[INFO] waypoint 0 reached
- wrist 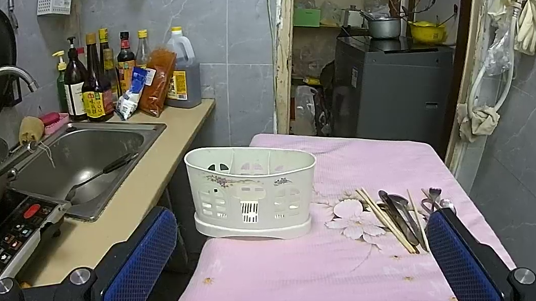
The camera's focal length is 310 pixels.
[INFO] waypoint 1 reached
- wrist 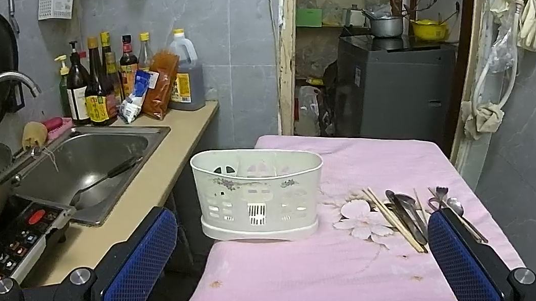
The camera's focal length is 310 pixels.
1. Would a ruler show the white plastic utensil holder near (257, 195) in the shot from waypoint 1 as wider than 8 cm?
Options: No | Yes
Yes
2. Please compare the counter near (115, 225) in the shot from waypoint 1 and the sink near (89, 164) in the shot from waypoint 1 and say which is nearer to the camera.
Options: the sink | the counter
the counter
